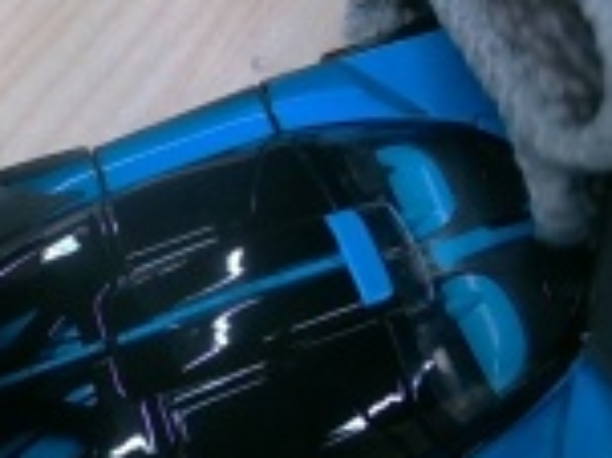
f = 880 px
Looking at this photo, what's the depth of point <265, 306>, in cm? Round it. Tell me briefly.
Approximately 9 cm.
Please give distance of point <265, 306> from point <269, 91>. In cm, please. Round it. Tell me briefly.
4 cm
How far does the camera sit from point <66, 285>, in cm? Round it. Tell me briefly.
Close to 9 cm.
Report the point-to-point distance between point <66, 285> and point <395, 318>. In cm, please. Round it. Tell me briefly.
I get 4 cm.
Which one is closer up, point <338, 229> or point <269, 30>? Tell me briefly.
Point <338, 229> is nearer.
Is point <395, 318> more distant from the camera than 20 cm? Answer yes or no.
no
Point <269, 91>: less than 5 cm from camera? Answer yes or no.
no
